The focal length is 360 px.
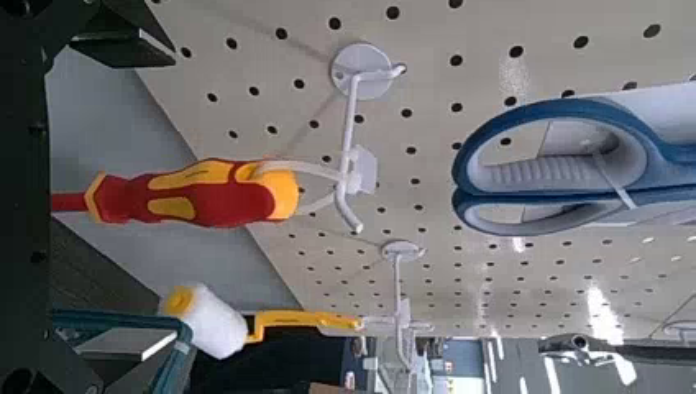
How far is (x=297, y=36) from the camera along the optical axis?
0.602 feet

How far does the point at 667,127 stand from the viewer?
0.108m

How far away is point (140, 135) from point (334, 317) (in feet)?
0.716

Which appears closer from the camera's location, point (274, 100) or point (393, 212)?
point (274, 100)

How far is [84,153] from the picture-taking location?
1.033ft

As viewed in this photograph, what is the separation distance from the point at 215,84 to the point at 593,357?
0.984 ft

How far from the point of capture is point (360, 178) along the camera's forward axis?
0.490 ft

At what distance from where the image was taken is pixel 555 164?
122 mm

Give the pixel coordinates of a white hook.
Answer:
[350,164]

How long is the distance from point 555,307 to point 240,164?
37.5 centimetres

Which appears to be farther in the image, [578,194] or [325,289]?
[325,289]

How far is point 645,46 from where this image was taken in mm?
169

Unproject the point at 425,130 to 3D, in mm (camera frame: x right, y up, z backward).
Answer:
(47, 44, -220)

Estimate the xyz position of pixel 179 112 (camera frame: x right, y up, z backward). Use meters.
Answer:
(-0.111, 0.058, -0.230)

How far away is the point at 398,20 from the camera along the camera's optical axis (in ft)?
0.562

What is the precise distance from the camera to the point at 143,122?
27.9 centimetres

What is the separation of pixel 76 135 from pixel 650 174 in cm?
37.9
